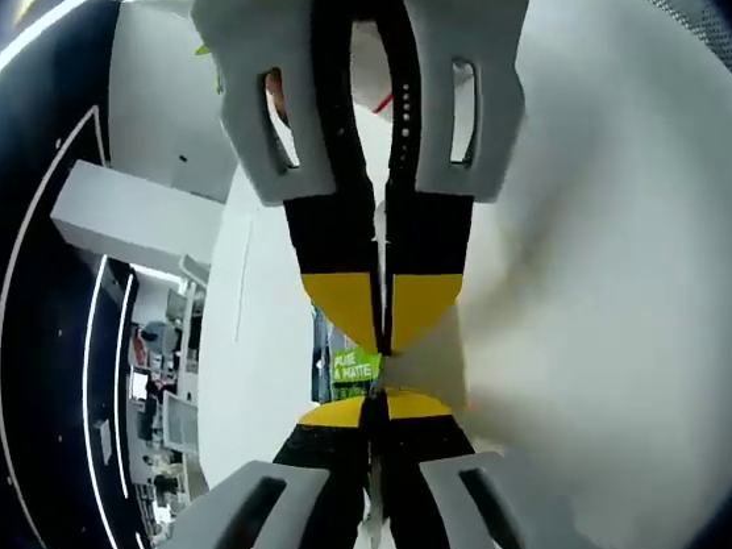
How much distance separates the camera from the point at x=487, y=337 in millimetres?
104
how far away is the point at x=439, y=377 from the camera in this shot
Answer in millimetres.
118
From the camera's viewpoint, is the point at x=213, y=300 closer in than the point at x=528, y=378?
No
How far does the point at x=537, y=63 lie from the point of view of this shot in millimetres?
94
